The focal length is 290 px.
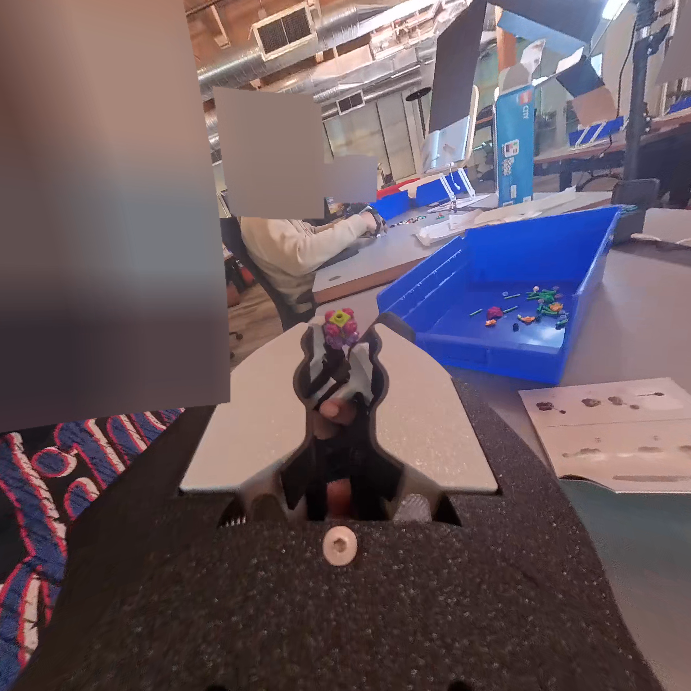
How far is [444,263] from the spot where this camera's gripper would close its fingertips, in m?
0.398

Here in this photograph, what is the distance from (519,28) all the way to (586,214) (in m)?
0.640

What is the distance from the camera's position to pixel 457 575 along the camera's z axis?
4.7 centimetres

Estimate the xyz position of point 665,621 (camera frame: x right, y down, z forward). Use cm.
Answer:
(16.1, 13.9, 14.6)

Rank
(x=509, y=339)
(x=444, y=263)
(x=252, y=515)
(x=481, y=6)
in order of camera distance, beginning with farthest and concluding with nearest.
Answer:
(x=481, y=6), (x=444, y=263), (x=509, y=339), (x=252, y=515)

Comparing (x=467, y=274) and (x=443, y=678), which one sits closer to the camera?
(x=443, y=678)

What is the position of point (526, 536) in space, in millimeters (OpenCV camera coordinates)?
(35, 36, 55)

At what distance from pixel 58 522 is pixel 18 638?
0.043 metres

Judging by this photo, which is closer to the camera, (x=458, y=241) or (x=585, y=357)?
(x=585, y=357)

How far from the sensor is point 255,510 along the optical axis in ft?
0.191

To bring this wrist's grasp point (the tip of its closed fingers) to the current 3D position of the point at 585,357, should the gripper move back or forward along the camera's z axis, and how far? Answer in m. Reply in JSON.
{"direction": "forward", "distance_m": 0.168}

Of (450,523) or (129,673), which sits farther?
(450,523)

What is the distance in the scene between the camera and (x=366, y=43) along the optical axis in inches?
196.14

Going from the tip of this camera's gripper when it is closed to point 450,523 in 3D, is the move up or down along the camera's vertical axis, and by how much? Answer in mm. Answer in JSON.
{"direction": "down", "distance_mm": 45}

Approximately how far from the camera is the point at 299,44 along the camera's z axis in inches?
137.85

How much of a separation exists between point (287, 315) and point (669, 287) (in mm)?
1037

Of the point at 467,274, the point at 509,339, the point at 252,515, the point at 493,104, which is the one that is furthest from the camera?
the point at 493,104

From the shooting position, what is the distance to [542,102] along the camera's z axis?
4.543 m

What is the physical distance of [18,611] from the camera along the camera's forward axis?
12.3 centimetres

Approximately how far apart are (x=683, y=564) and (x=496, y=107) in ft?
2.750

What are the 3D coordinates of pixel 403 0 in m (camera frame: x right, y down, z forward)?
(0.677, -4.036, 3.396)

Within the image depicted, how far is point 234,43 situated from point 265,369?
567.7cm

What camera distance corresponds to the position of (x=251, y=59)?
3.549 meters

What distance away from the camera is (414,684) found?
37 millimetres

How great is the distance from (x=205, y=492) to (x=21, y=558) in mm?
151

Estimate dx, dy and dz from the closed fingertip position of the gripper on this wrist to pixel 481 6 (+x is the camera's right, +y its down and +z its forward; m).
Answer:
(0.419, -1.031, 0.743)

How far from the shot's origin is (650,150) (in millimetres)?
1717
